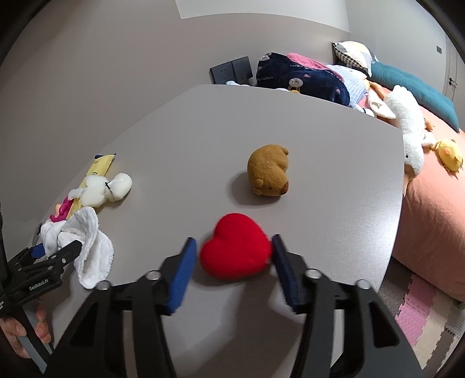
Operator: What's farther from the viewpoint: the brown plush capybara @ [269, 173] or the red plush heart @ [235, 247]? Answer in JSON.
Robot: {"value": "brown plush capybara"}
